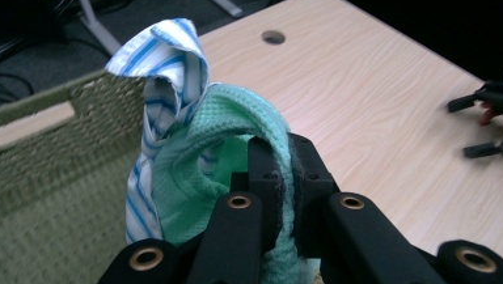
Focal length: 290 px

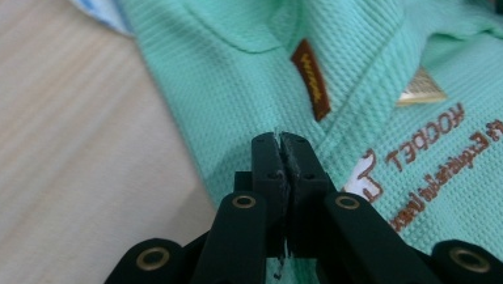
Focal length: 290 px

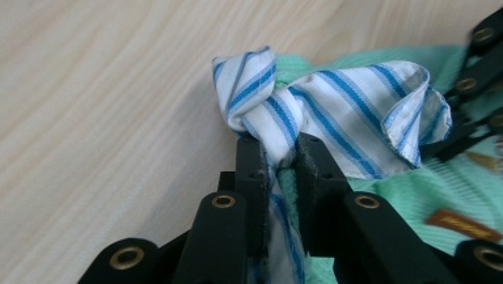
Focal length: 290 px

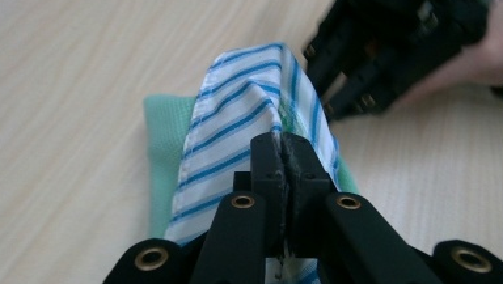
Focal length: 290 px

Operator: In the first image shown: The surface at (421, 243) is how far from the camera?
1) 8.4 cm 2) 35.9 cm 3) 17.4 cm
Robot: 2
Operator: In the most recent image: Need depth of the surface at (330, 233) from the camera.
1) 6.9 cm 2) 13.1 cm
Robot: 1
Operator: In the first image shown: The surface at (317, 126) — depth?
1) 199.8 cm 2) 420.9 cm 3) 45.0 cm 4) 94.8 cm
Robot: 3
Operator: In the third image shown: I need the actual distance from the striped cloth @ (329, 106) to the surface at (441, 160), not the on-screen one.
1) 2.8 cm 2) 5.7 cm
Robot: 2
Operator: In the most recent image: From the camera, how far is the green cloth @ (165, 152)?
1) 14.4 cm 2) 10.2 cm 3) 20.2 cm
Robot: 3
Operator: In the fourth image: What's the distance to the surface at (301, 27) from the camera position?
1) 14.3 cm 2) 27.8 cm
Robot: 2
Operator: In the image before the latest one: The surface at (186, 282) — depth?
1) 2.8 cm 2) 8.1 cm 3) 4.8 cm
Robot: 3
